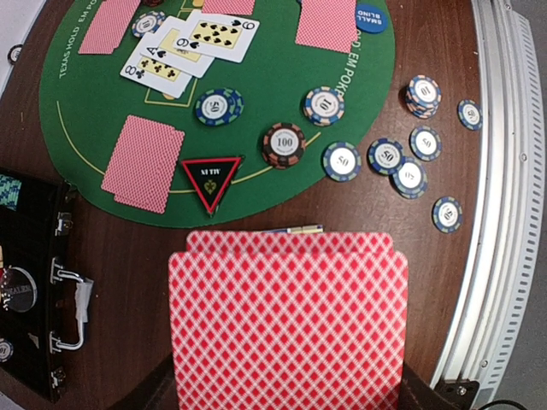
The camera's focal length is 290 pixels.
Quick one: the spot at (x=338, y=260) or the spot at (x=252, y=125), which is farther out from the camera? As for the spot at (x=252, y=125) and the spot at (x=338, y=260), the farther away is the spot at (x=252, y=125).
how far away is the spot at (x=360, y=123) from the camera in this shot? The depth at the spot at (x=360, y=123) is 28 centimeters.
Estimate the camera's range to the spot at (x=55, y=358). Measured from the camera, the spot at (x=55, y=358) is 25 centimeters away.
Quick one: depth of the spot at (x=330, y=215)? Seen from the camera, the spot at (x=330, y=215) lies at a depth of 28 centimeters.
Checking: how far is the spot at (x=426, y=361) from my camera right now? The distance between the lens and the spot at (x=426, y=361) is 28 centimeters.
